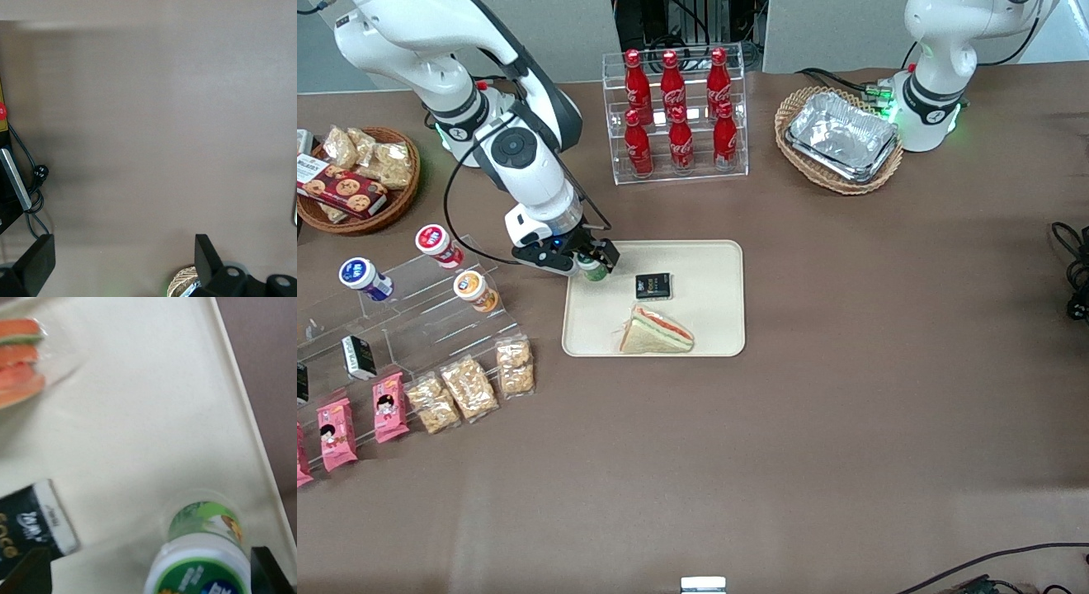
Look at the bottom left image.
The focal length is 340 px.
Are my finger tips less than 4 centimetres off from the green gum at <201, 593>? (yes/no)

Yes.

